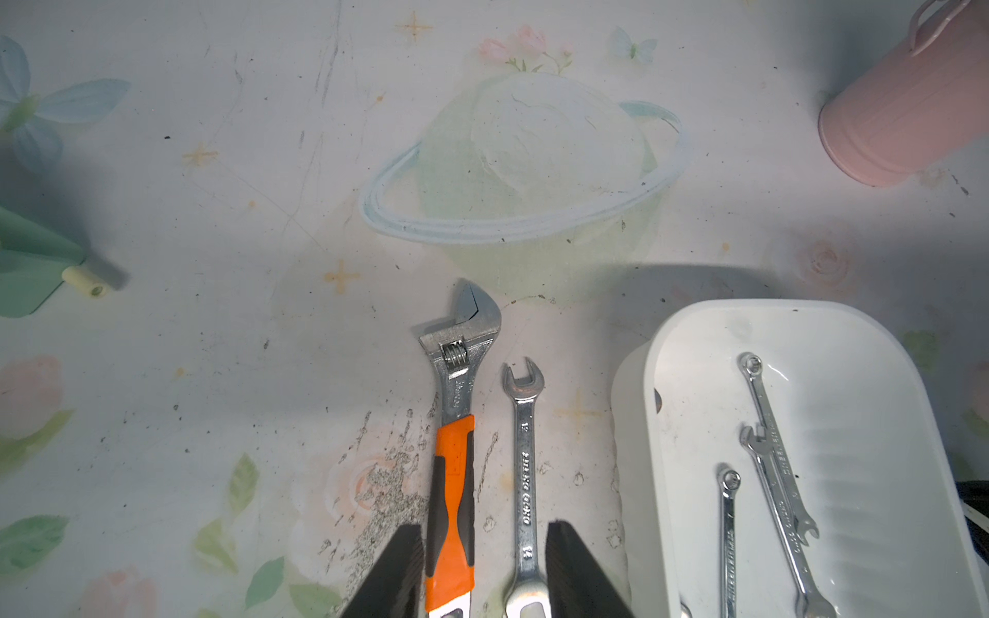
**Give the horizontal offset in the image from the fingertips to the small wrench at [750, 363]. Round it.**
Right by 19 centimeters.

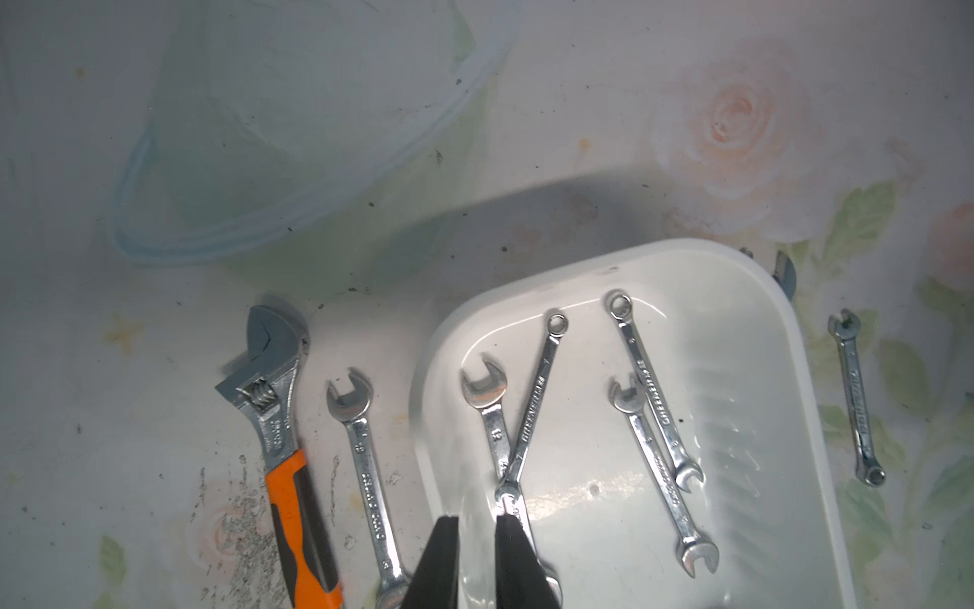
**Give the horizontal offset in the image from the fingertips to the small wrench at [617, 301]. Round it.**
Right by 8 centimeters.

